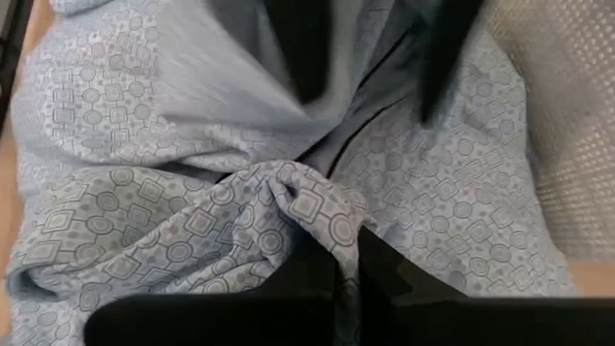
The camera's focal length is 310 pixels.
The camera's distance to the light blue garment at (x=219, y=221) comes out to 0.10 m.
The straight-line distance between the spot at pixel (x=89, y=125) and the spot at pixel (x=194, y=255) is 0.09 m.
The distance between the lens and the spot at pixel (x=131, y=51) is 0.15 m.
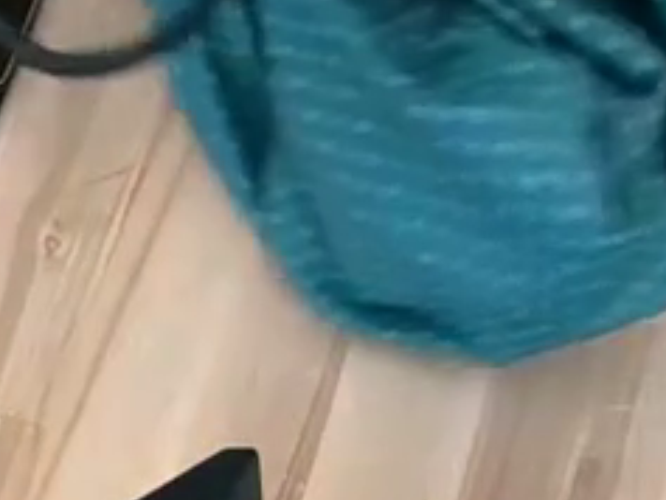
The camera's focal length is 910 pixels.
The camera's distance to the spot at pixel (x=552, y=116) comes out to 0.27 m.
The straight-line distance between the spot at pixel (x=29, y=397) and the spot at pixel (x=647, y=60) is 0.23 m.
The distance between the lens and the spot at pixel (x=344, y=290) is 0.31 m.
